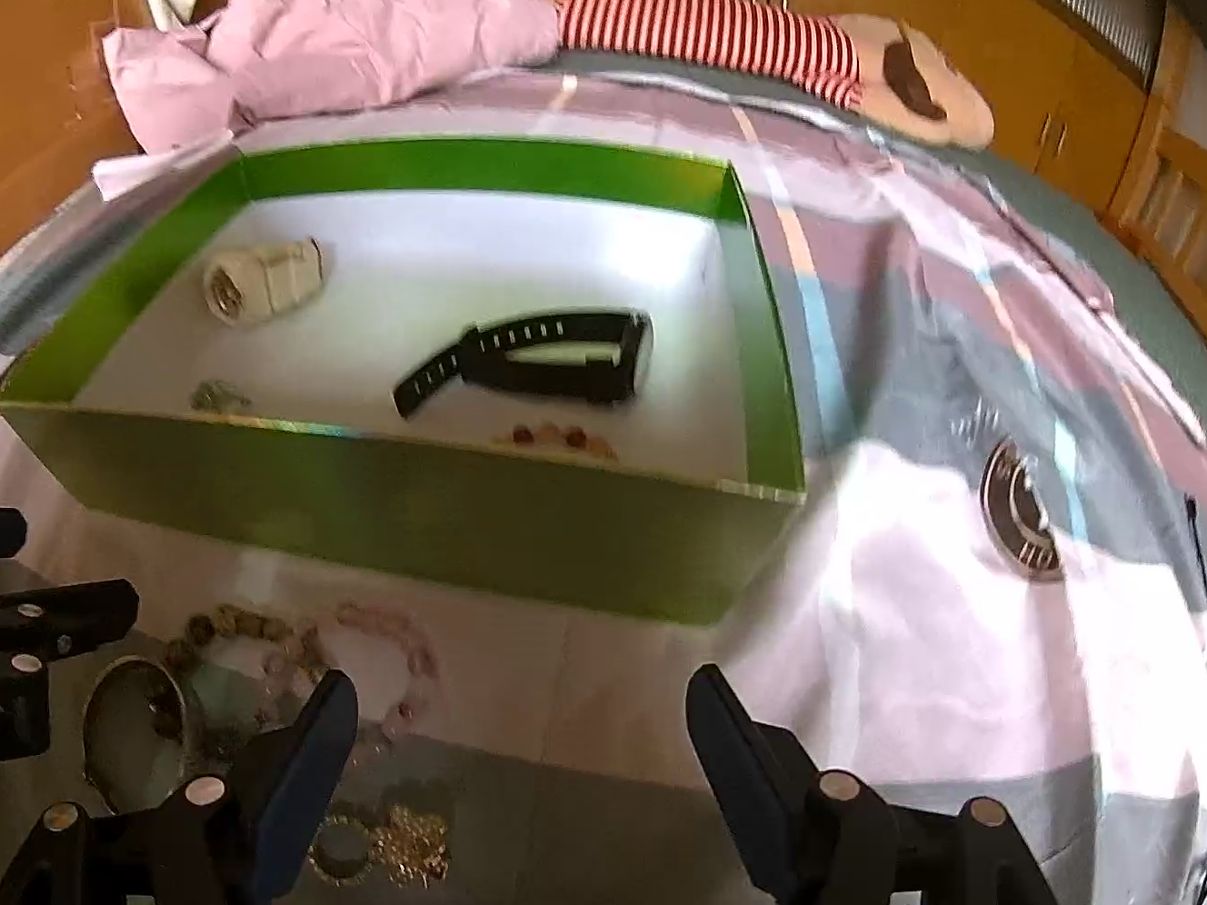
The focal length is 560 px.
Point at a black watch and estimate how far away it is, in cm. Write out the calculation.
Position in the image: (480, 361)
Edges: (416, 369), (648, 354)
Size in the image = √((648 - 416)² + (369 - 354)²) = 232 px
Physical size ≈ 9.0 cm
Depth = focal length · physical size / size in the image = 560 · 9.0 / 232 = 21.7 cm
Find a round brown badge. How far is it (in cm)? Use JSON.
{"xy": [1005, 521], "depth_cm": 18.2}
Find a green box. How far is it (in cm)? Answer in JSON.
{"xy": [591, 533], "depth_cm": 13.7}
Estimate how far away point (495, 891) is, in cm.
13.1
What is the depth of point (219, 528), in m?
0.180
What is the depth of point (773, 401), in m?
0.139
